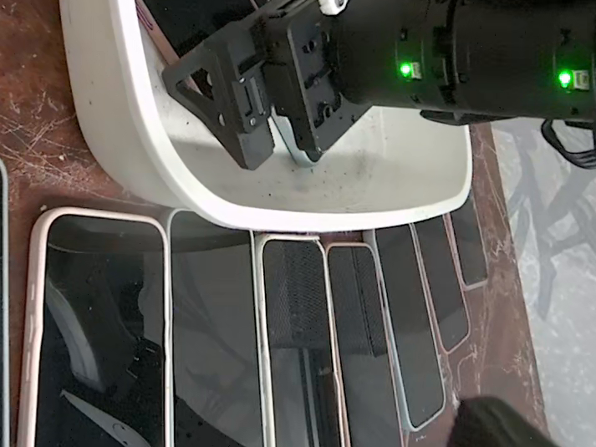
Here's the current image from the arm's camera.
### Estimate the camera's range to pixel (483, 332).
Options: 669 millimetres | 955 millimetres
669 millimetres

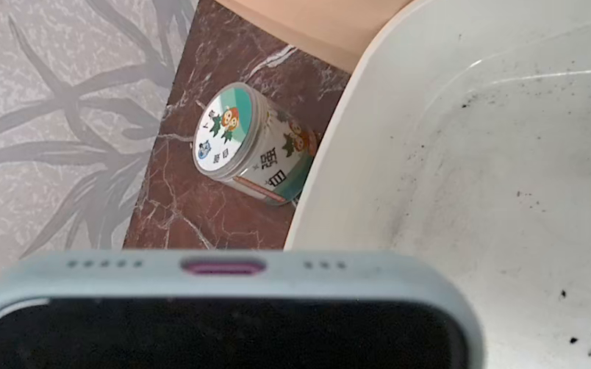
### Estimate the camera's range to pixel (242, 36).
Options: 1209 millimetres | 631 millimetres
631 millimetres

